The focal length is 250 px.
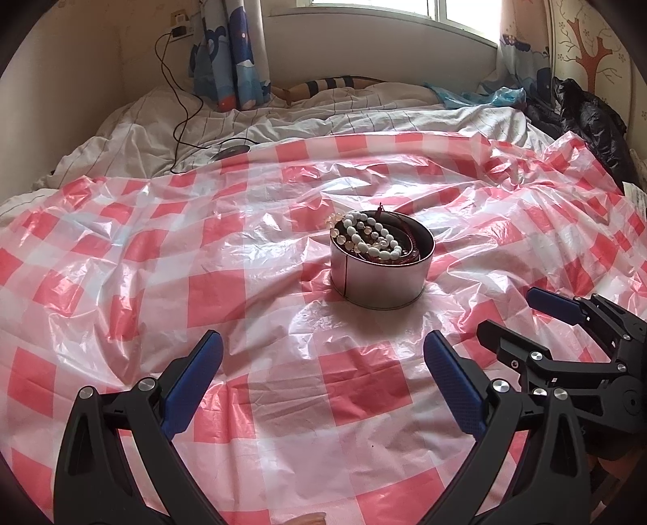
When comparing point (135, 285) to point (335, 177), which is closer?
point (135, 285)

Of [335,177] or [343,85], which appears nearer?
[335,177]

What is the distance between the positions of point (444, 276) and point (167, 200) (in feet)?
1.45

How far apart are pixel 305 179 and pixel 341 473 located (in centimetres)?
36.0

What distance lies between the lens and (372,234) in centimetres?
25.0

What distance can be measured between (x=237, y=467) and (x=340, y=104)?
836 millimetres

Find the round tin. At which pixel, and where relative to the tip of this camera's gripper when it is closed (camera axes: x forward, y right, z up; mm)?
(380, 279), offset (66, 47, 22)

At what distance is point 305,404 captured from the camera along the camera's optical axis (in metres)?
0.16

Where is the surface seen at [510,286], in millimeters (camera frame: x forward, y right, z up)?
(198, 190, -23)

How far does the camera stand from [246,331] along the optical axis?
0.659ft

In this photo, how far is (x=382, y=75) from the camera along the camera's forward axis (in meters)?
0.81

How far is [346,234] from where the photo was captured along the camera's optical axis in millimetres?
227

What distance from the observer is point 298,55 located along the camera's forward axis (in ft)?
2.30

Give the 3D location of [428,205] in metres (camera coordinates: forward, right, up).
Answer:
(0.329, 0.153, 0.083)

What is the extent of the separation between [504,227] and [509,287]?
101mm

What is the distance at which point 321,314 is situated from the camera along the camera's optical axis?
0.684ft

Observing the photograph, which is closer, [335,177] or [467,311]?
[467,311]

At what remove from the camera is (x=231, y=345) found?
7.64 inches
